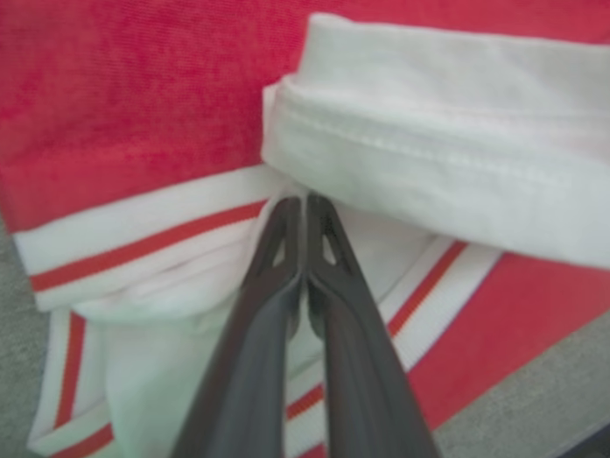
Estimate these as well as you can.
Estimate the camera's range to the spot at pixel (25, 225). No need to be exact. 9 centimeters
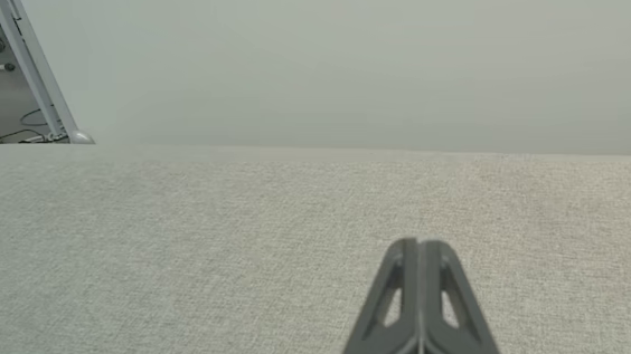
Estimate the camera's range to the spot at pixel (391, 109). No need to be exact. 67 centimeters
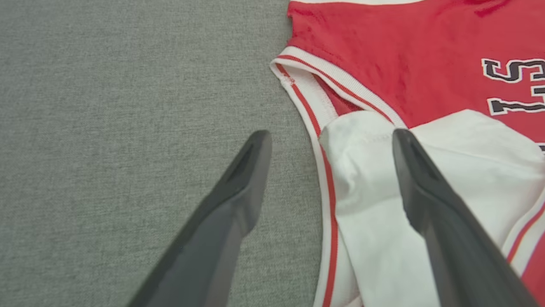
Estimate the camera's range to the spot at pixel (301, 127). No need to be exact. 19 centimeters
